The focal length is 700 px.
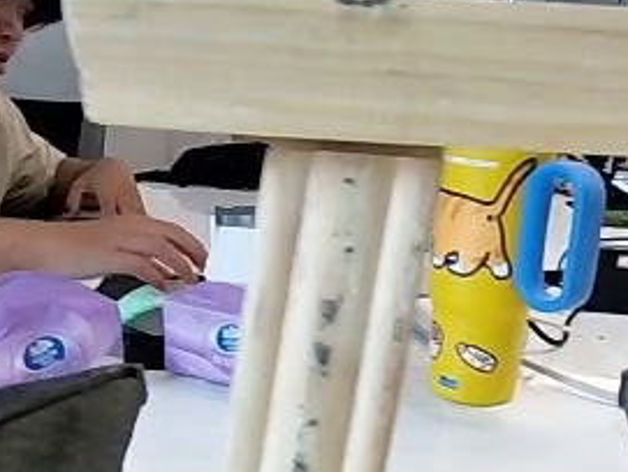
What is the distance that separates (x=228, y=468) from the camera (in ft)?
0.444

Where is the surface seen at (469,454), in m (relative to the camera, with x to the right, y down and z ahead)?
(0.100, 0.141, 0.430)

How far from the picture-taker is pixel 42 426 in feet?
0.239

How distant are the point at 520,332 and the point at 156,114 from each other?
0.415 m

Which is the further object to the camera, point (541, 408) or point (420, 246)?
point (541, 408)

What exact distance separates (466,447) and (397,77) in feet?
1.210

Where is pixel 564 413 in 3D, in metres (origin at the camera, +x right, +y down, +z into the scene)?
(0.186, 0.131, 0.494)

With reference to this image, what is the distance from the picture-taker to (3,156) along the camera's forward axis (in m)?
1.038

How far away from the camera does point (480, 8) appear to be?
11.9 centimetres

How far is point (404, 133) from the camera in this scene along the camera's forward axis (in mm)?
124

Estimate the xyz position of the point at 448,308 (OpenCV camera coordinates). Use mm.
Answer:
(98, 53, 500)

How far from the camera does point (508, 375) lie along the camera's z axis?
50.1 cm

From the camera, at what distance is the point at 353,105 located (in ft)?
0.409

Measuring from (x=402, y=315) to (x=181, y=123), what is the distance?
53 millimetres

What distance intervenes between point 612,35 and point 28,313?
0.452m

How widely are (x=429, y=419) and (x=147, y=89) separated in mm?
398

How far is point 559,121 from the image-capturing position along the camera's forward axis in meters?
0.121

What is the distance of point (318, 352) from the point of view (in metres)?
0.131

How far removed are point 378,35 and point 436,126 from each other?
1.7 cm
